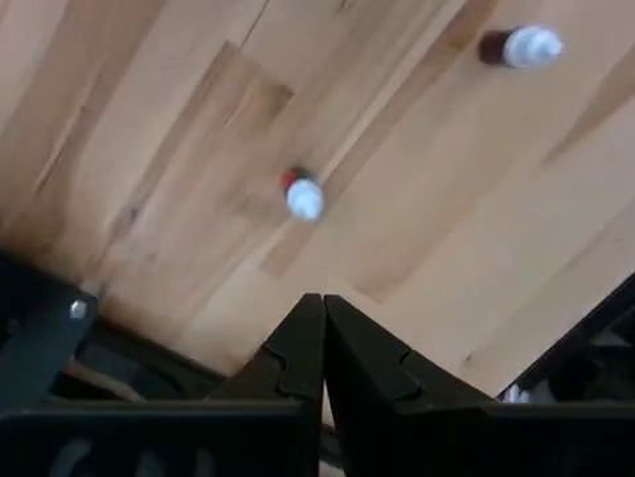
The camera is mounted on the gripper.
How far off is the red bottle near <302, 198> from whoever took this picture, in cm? 21.6
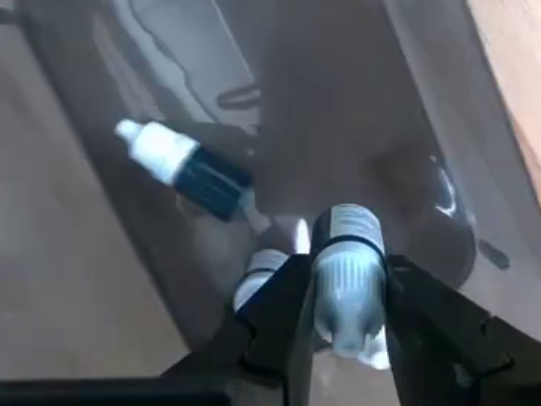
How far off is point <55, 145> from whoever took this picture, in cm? 18.6
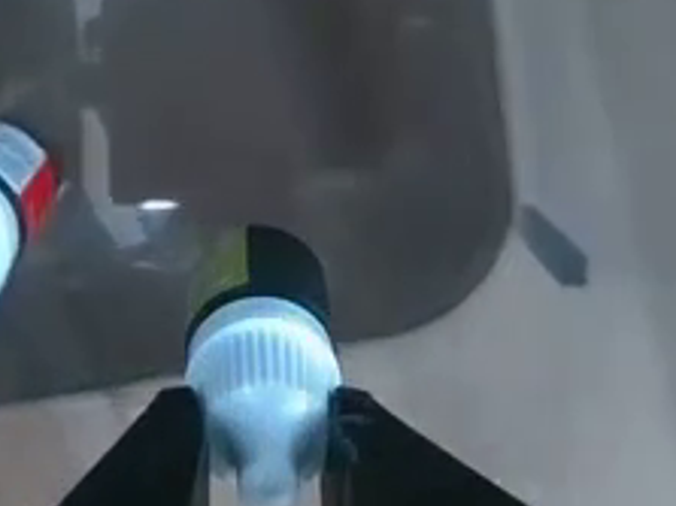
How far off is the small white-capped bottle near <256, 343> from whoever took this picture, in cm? 10.9
